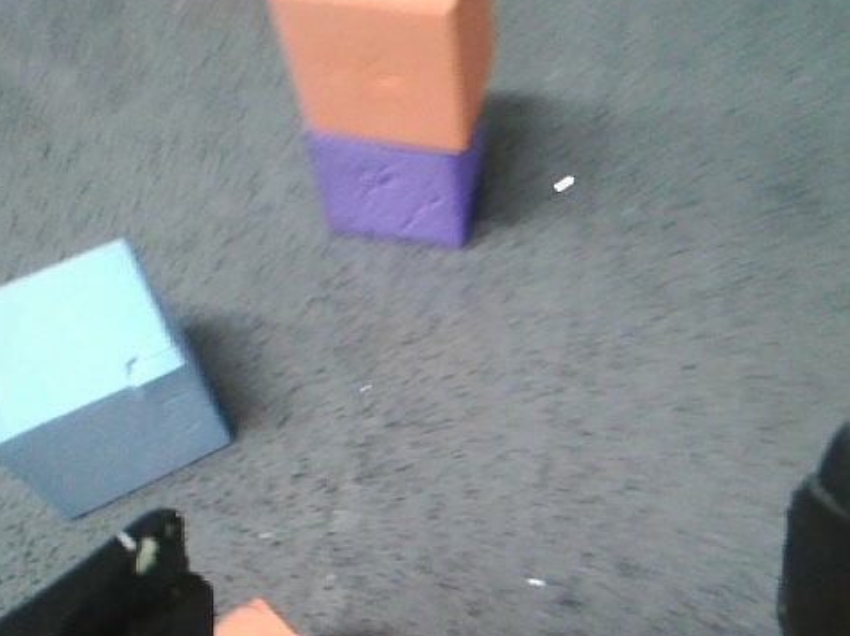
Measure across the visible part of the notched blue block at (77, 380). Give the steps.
Physical size ≈ 8.1 cm
Edges: (28, 276), (130, 490)
Size in pixels = √((130 - 28)² + (490 - 276)²) = 237 px
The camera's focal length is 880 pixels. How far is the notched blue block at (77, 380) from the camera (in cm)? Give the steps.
Distance = focal length · physical size / size in pixels = 880 · 8.1 / 237 = 30.1 cm
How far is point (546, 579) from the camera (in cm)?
29.5
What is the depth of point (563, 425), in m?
0.328
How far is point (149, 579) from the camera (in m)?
0.100
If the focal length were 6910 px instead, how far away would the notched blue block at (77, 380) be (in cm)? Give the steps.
Distance = focal length · physical size / size in pixels = 6910 · 8.1 / 237 = 236.2 cm
